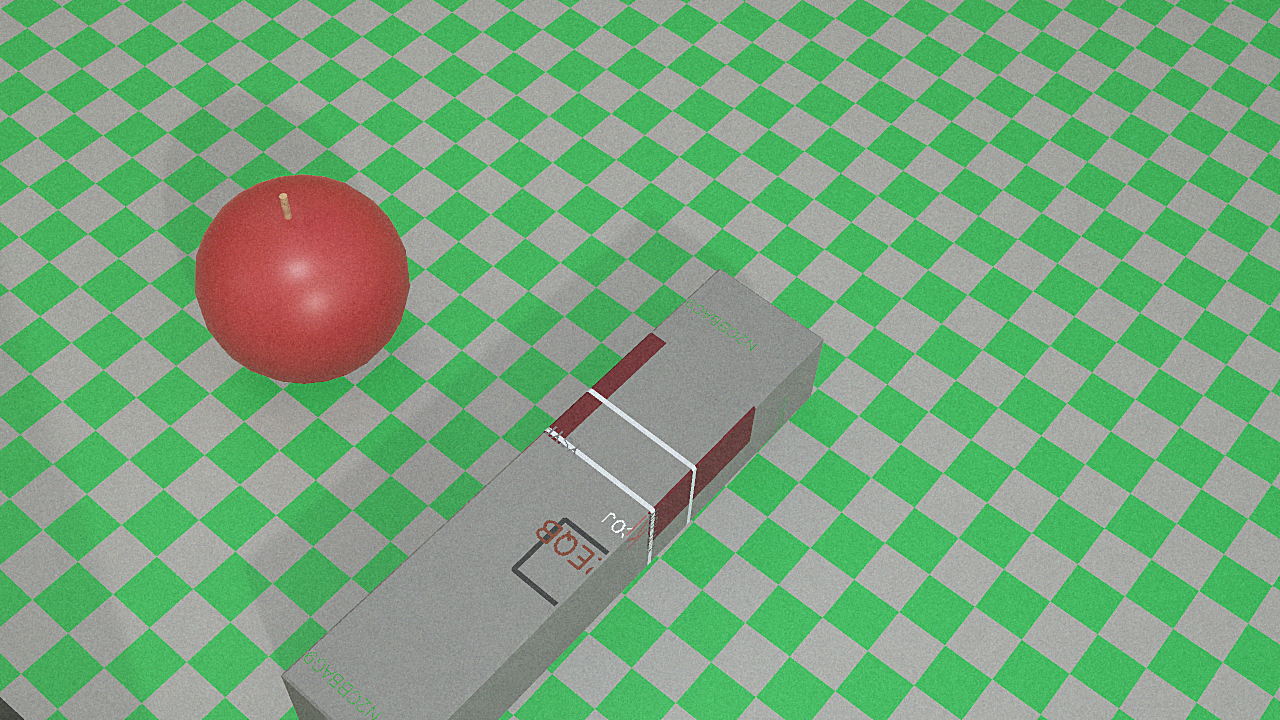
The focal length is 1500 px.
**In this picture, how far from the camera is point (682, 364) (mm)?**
~495 mm.

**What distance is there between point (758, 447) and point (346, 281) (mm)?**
~150 mm.

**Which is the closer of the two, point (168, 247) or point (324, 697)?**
Point (324, 697).

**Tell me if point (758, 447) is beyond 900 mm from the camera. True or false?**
False.

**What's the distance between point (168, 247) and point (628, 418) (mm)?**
~201 mm.

